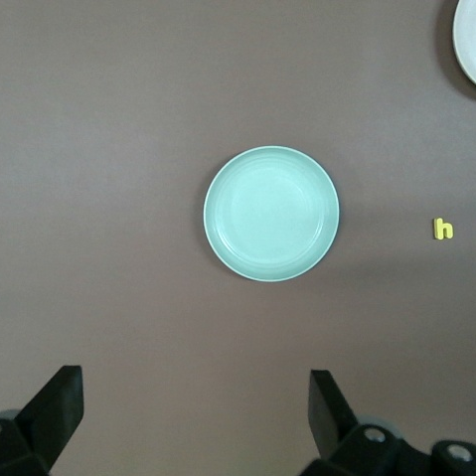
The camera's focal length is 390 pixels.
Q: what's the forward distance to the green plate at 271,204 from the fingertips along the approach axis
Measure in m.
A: Roughly 0.429 m ahead of the tips.
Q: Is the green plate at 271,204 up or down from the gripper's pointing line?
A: Shift up.
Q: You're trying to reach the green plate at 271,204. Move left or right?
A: I'm going with right.
